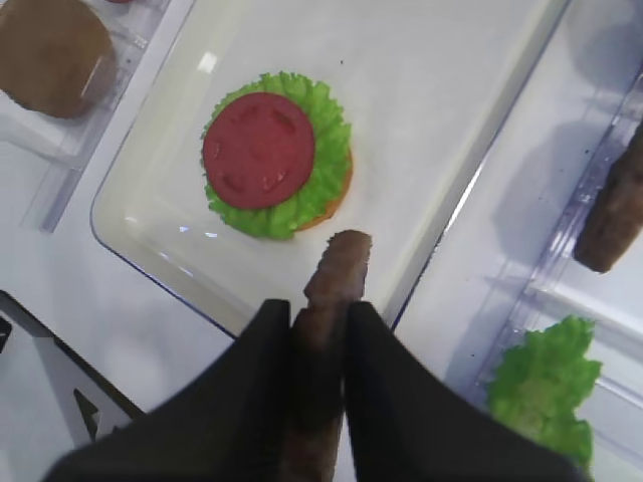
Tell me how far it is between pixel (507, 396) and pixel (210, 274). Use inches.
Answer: 8.6 inches
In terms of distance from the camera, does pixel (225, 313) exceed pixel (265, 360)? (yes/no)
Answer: Yes
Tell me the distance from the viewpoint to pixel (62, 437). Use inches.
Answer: 15.9 inches
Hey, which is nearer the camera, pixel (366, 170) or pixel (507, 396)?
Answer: Pixel (507, 396)
